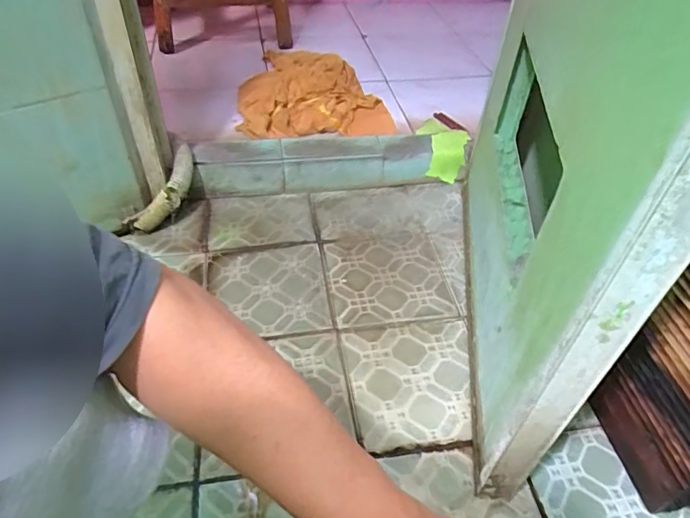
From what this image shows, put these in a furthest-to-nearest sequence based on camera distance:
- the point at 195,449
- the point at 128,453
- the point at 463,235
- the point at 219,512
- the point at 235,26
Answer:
the point at 235,26 > the point at 463,235 > the point at 195,449 > the point at 219,512 > the point at 128,453

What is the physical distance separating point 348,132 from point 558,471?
825 millimetres

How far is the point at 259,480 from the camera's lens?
0.30 m

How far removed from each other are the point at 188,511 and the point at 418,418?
0.31m

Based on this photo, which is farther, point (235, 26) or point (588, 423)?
point (235, 26)

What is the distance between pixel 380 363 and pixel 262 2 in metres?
1.63

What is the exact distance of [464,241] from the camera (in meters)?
0.91

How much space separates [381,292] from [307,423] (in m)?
0.54

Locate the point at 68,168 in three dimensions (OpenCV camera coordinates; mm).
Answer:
(-481, -157, 864)

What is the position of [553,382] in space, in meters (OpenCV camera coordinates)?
(0.172, 0.102, 0.410)

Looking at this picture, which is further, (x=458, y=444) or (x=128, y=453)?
(x=458, y=444)

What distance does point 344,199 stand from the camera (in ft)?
3.40

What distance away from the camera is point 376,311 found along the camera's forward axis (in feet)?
2.66

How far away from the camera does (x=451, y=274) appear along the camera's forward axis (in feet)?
2.85

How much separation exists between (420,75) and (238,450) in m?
1.36

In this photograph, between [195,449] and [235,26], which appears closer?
[195,449]

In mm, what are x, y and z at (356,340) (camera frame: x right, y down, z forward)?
(18, 126, 767)

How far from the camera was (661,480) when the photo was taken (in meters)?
0.56

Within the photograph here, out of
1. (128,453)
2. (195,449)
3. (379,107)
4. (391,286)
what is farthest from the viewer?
(379,107)

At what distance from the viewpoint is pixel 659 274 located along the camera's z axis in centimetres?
31.7

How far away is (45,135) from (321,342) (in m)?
0.56

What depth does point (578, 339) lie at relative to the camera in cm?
37.2

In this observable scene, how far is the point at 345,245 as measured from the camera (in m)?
0.93
